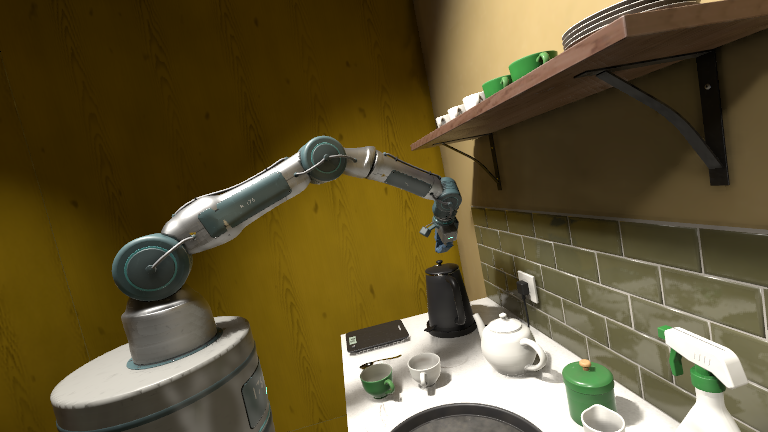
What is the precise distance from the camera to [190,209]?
701 mm

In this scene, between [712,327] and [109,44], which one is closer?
[712,327]

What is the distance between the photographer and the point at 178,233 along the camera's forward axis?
0.683 meters

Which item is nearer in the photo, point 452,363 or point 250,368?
point 250,368

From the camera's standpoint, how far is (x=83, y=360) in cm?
147.2

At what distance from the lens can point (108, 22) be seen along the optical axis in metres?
1.409

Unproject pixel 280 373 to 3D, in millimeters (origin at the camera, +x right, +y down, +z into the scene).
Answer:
(-472, 718, 1600)

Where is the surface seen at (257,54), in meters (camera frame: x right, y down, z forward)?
(-0.541, -0.691, 1.501)

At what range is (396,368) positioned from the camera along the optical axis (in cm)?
105.0

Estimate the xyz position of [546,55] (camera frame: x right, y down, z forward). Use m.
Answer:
(0.281, -0.278, 0.607)

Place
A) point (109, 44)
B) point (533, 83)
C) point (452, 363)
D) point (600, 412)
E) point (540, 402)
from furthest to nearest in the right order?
1. point (109, 44)
2. point (452, 363)
3. point (540, 402)
4. point (600, 412)
5. point (533, 83)

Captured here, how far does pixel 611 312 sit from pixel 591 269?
0.098 meters

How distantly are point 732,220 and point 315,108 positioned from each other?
140.6 centimetres

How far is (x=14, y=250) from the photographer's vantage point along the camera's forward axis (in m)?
1.408

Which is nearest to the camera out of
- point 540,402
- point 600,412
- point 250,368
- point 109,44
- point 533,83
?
point 533,83

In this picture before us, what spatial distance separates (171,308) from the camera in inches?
25.72

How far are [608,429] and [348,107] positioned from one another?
1402 mm

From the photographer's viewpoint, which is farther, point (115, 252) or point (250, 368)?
point (115, 252)

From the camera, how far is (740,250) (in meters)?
0.493

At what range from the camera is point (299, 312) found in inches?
62.84

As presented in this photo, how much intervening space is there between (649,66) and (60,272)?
199.8cm

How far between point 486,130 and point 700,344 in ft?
2.309

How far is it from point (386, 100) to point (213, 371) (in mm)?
1298
